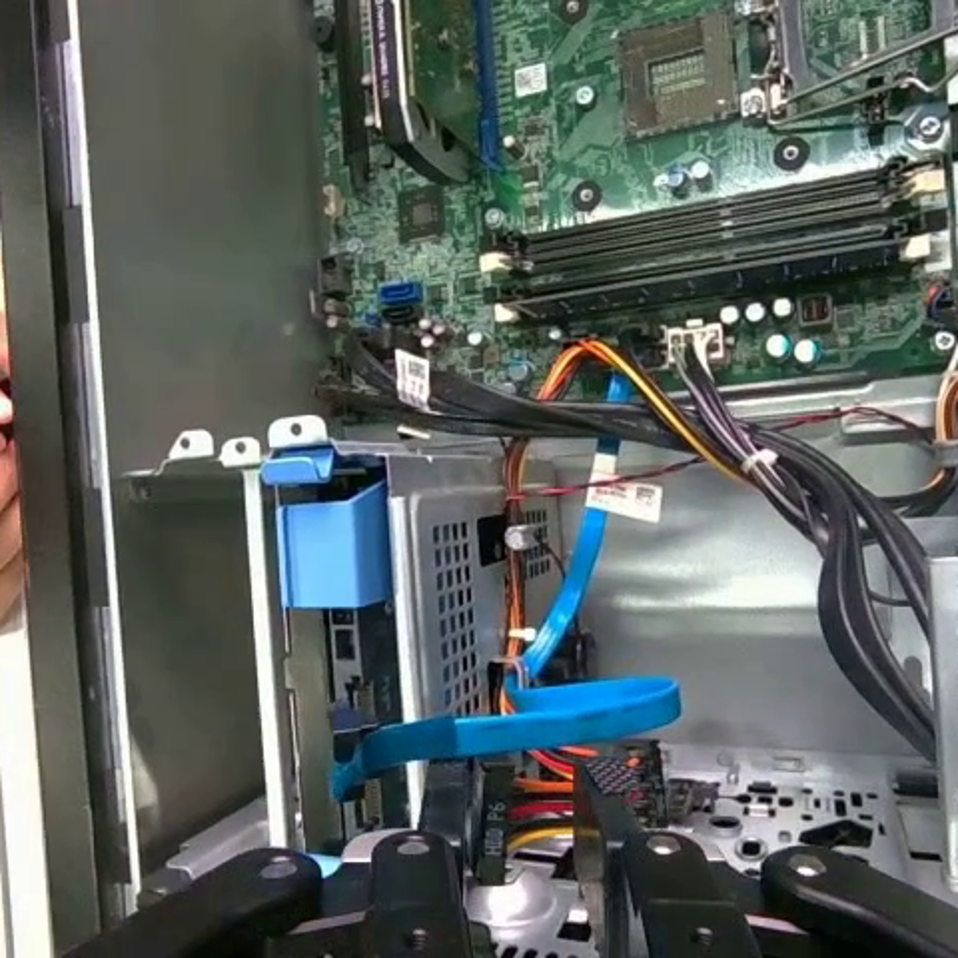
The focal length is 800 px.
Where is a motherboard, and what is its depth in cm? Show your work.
Pixel: (657, 178)
Endpoints: (324, 195), (949, 195)
Apparent span = 949 − 324 = 625 px
True span ≈ 24.7 cm
Distance from the camera = focal length × true span / apparent span = 800 × 24.7 / 625 = 31.6 cm
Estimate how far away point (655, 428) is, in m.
0.26
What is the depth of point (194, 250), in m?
0.27
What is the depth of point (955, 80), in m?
0.27
